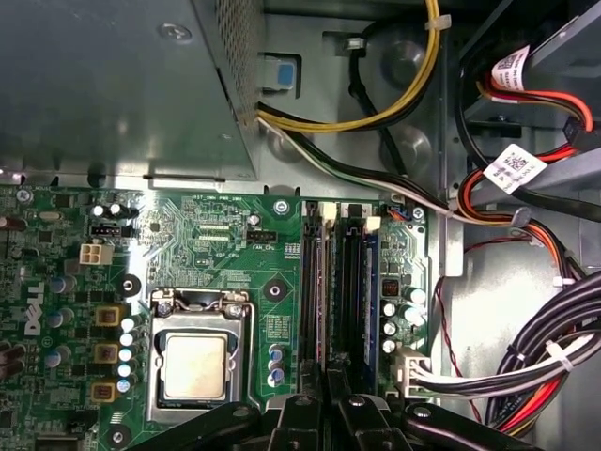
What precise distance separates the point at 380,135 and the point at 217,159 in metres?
0.099

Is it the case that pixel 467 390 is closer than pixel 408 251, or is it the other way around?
pixel 467 390

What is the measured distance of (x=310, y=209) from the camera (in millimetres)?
189

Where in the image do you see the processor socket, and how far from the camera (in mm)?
(192, 367), 182 mm

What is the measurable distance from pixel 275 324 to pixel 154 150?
101 mm

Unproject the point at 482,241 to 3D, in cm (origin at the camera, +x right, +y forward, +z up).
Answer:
(10.5, 21.2, -0.6)

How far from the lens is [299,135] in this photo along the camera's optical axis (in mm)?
187

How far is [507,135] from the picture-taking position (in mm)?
208

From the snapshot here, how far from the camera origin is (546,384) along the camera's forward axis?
143 mm

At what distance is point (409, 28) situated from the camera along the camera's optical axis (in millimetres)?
215

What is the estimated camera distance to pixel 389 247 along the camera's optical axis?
0.196 meters

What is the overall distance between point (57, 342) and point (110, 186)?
0.084m

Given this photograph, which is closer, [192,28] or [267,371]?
[192,28]

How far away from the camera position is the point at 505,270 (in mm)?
213

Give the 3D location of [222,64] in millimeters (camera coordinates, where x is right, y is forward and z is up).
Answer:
(-18, 85, 38)

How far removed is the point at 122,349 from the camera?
0.590 ft

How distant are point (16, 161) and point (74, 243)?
0.047 m

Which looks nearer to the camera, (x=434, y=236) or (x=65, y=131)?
(x=65, y=131)

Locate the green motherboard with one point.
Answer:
[217, 236]
